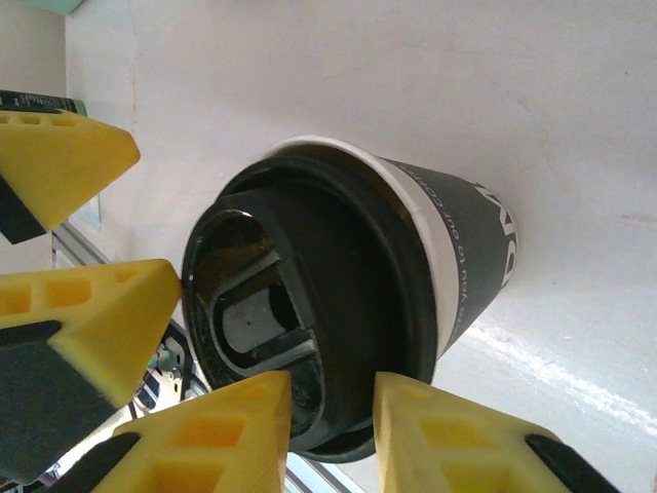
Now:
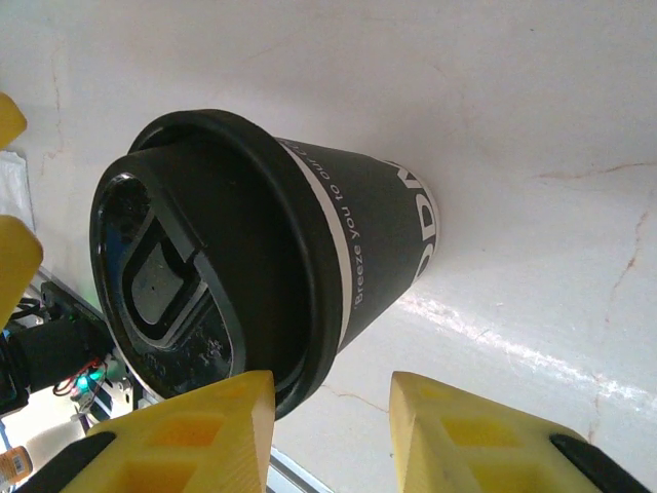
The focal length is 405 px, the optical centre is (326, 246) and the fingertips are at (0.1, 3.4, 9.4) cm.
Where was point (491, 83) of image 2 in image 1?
[577, 122]
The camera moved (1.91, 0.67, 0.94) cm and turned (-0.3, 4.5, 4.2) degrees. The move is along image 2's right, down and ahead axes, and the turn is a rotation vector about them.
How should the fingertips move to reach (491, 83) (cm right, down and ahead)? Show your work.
Match in image 1: (577, 122)
Lens distortion: small
Without the rotation = (577, 122) rotated by (0.3, -4.5, -4.2) degrees = (526, 109)
Disparity in x = 526 − 491 = 35 px
Pixels from centre = 526 − 326 = 200 px
Depth = (focal length × move right − pixels from centre × move ahead) / disparity = (405 × 1.91 − 200 × 0.94) / 35 = (773.55 − 188) / 35 = 585.55 / 35 = 16.7 cm
Right of the camera = (x − centre x) × depth / focal length = (491 − 326) × 16.7 / 405 = 6.8 cm
Down from the camera = (y − centre y) × depth / focal length = (83 − 246) × 16.7 / 405 = -6.7 cm
From the fingertips = (right, down, depth) − fingertips = (6.8, -6.7, 16.7) − (0.1, 3.4, 9.4) = (6.7, -10.1, 7.3) cm
Is that point where the fingertips would close? no
